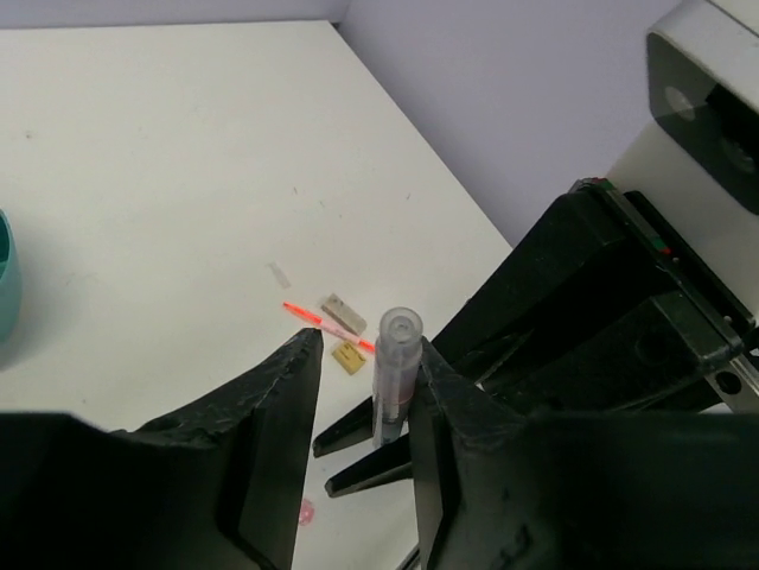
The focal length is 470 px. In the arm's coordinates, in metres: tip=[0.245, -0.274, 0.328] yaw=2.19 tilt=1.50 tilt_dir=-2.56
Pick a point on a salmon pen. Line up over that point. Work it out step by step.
Salmon pen: at (311, 316)
Where the gripper would land: (192, 501)
Error right in the picture ≈ 0.081 m
Error up in the picture ≈ 0.195 m
Picture right, in the arm's axes = (cos(yaw), sin(yaw)) = (cos(2.19), sin(2.19)) = (-0.580, 0.814)
Picture up, in the arm's axes = (-sin(yaw), cos(yaw)) = (-0.814, -0.580)
Move = error right · picture right + error up · picture up = 0.081 · (-0.580, 0.814) + 0.195 · (-0.814, -0.580) = (-0.206, -0.047) m
New position = tip + move = (0.245, -0.274) + (-0.206, -0.047) = (0.039, -0.321) m
Length of the move = √((-0.206)² + (-0.047)²) = 0.211 m
Lined up before moving (within 0.02 m)? 0.211 ≥ 0.02, so no
